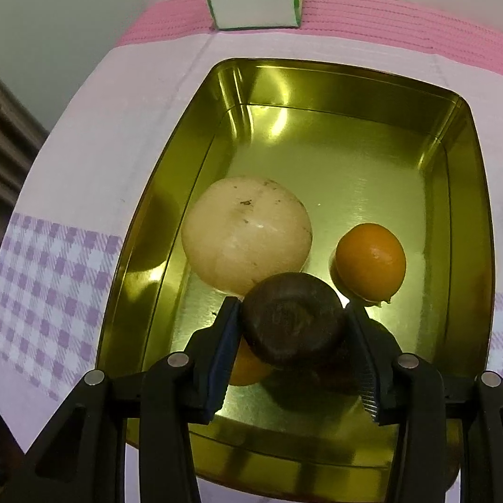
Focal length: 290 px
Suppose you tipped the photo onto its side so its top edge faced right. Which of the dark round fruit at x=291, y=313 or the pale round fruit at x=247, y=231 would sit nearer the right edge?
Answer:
The pale round fruit.
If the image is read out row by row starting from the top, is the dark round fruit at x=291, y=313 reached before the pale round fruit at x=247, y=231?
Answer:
No.
